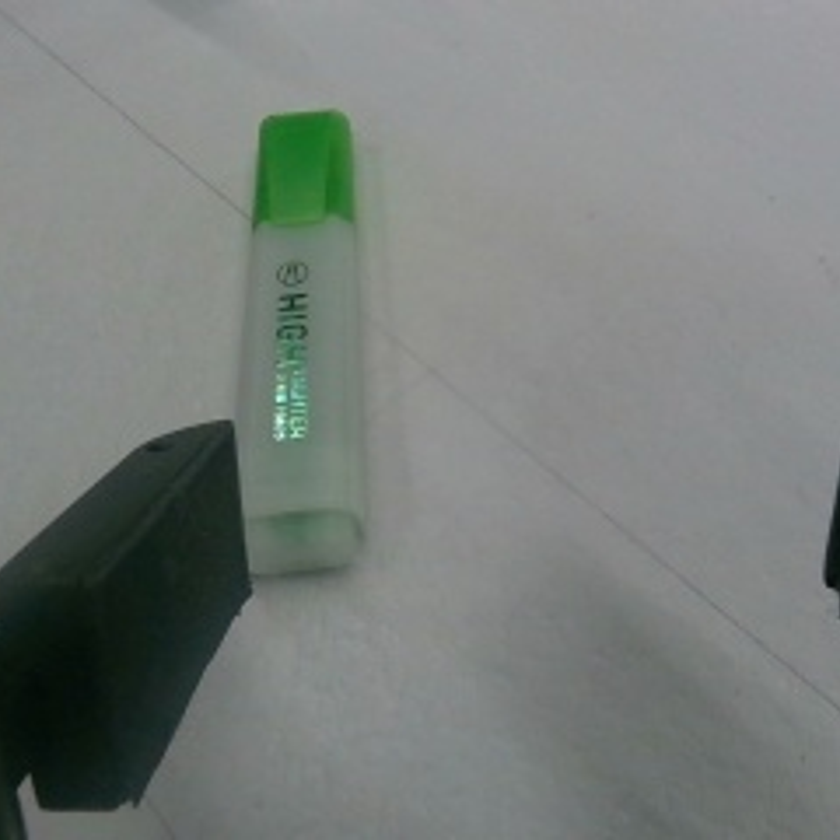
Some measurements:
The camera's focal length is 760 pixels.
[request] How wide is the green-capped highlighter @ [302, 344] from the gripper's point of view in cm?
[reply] roughly 2.3 cm
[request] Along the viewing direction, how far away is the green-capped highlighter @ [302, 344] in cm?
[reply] roughly 15.6 cm
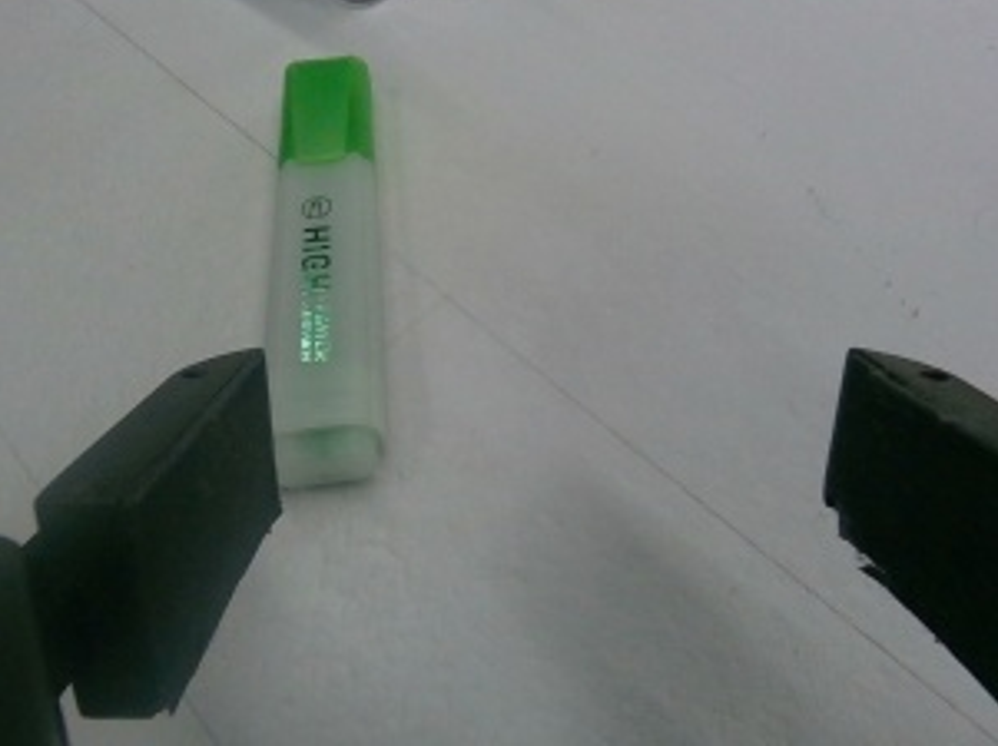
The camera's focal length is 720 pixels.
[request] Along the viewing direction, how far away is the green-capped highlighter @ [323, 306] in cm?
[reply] roughly 15.4 cm
